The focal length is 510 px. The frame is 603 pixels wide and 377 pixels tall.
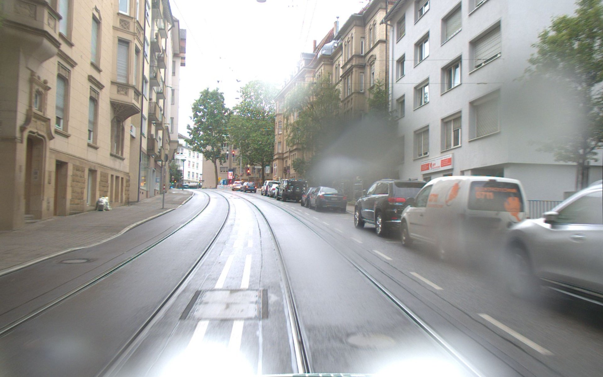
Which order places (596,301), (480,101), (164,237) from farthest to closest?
(480,101) → (164,237) → (596,301)

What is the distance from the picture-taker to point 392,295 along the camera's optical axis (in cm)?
744

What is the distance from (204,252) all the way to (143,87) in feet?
83.6

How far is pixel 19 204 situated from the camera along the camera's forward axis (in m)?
16.2

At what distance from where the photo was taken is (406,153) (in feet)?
118

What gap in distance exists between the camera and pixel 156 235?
16.3 metres

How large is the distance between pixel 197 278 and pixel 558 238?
561 cm

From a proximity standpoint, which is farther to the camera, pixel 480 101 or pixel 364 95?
pixel 364 95

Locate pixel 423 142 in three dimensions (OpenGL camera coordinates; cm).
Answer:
(771, 273, -3351)

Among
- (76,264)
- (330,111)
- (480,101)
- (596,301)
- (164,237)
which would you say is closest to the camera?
(596,301)

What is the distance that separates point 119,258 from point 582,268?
8.98 meters

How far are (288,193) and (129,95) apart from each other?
18.7 m

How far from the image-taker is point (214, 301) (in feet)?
22.8

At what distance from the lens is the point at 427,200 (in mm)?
12751

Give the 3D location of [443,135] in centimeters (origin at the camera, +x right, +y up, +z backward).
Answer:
(807, 278, -2989)

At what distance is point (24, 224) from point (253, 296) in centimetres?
1251

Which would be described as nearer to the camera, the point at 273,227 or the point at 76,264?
the point at 76,264

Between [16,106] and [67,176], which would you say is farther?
[67,176]

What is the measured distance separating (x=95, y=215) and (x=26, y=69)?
782 centimetres

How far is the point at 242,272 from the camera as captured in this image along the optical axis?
30.4ft

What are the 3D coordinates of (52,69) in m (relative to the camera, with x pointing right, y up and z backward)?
(-9.40, 4.07, -18.79)

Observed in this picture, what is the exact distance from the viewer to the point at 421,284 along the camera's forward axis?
829 cm

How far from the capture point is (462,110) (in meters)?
27.2
